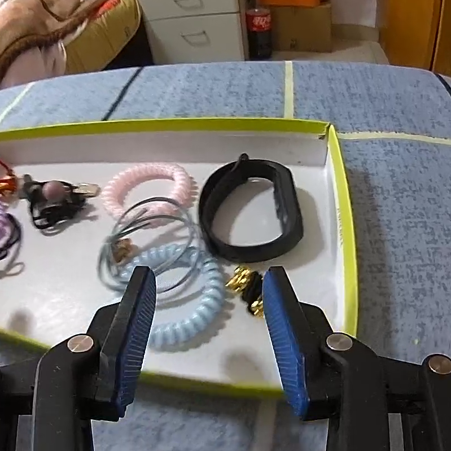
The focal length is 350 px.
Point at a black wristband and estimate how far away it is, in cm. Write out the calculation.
Location: (229, 176)
Opposite edges: (199, 219), (297, 198)
Apparent size = sqrt((297 - 199)**2 + (219 - 198)**2) = 100 px
Physical size ~ 5.1 cm
Distance from the camera = focal length * physical size / apparent size = 350 * 5.1 / 100 = 17.8 cm
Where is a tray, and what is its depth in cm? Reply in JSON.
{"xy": [38, 298], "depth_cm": 16.9}
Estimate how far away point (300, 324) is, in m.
0.085
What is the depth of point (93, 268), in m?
0.180
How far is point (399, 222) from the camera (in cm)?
17.2
